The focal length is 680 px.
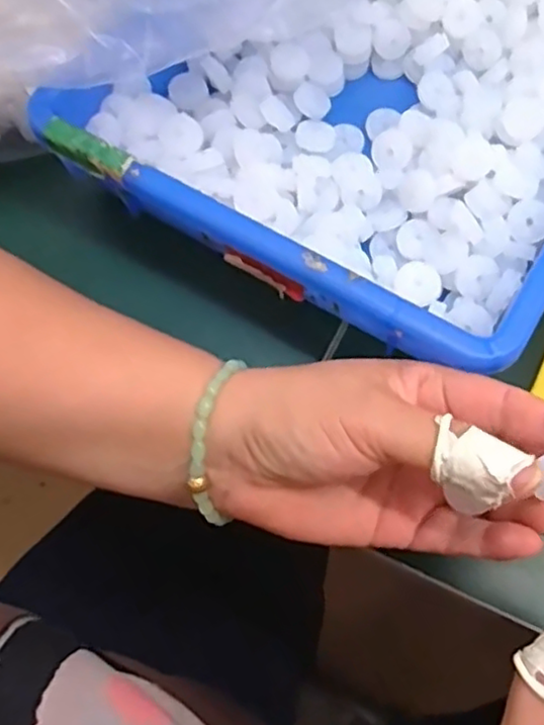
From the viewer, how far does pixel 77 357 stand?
0.886ft

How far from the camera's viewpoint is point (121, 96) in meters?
0.342

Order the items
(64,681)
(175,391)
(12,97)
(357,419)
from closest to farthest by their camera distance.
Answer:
(357,419), (175,391), (64,681), (12,97)

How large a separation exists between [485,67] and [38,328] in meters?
0.264

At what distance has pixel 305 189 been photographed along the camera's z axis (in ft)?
1.093

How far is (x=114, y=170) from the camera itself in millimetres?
303

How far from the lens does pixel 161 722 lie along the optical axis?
297mm

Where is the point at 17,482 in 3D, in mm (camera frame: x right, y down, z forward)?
(-370, 175, 1062)

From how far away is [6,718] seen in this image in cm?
26.8

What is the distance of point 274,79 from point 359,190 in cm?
8.4

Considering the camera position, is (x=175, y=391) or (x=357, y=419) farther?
(x=175, y=391)

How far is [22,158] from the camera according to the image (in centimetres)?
37.7

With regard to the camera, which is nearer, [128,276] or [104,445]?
[104,445]

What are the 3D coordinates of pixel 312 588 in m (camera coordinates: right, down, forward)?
(0.038, 0.196, 0.602)

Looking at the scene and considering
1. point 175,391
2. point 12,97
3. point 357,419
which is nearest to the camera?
point 357,419

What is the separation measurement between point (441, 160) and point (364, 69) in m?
0.098

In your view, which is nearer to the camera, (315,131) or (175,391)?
(175,391)

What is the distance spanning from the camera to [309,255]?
0.276 meters

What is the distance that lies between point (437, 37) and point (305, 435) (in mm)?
250

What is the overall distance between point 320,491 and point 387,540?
0.033m

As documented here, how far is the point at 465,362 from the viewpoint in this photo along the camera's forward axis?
258 millimetres

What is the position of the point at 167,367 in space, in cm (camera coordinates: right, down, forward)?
(-3.9, 0.1, 26.9)

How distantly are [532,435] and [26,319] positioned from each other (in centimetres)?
19.6
